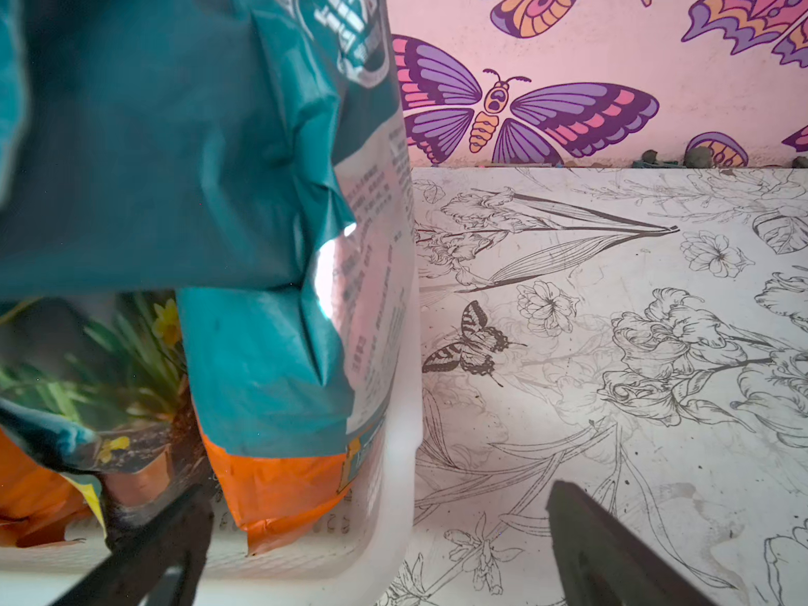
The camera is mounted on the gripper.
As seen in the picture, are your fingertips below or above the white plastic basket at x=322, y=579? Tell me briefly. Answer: The fingertips appear above the white plastic basket at x=322, y=579 in the picture.
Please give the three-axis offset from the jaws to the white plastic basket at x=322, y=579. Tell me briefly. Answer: Looks like 2.3 cm left, 5.7 cm down and 1.3 cm forward.
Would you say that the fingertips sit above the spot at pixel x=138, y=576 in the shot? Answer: Yes.
